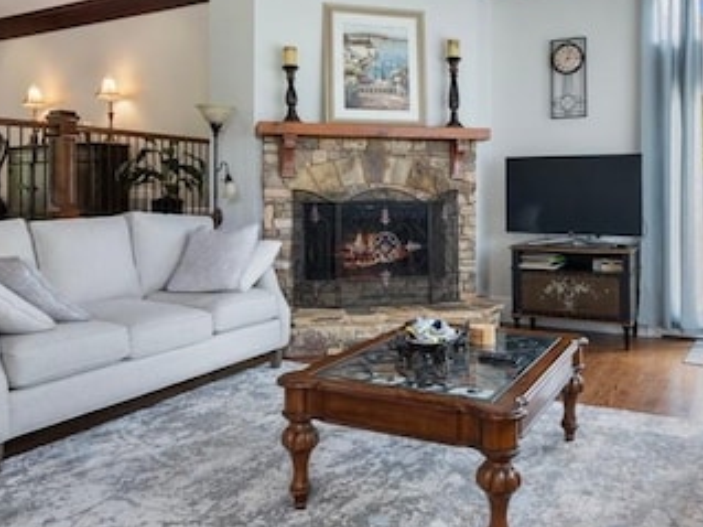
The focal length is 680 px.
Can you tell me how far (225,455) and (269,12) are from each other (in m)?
3.50

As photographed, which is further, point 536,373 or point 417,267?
point 417,267

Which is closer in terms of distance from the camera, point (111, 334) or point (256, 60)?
point (111, 334)

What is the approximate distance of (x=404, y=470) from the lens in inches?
115

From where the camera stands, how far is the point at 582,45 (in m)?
5.42

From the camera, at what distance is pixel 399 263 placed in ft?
18.8

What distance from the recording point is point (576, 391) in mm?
3215

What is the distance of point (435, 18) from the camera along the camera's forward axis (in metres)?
5.46

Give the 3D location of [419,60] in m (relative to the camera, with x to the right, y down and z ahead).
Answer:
(0.57, -1.70, 5.48)

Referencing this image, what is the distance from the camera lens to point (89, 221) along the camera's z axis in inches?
169

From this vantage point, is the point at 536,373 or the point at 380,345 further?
the point at 380,345

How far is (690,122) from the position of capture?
16.2 ft

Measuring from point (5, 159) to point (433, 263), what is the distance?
140 inches

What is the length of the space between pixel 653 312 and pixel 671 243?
22.5 inches

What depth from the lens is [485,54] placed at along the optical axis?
577cm

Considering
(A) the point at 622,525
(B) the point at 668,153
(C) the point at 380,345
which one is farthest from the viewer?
(B) the point at 668,153

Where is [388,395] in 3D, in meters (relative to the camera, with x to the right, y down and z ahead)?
(0.14, 0.46, 2.47)

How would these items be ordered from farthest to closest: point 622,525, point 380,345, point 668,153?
point 668,153, point 380,345, point 622,525

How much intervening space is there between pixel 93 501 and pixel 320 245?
310 centimetres

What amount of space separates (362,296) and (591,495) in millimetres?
3097

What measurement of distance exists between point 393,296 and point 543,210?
1423 mm

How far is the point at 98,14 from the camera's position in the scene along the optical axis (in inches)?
277

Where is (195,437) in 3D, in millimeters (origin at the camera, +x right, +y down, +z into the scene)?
(-730, 806, 3351)
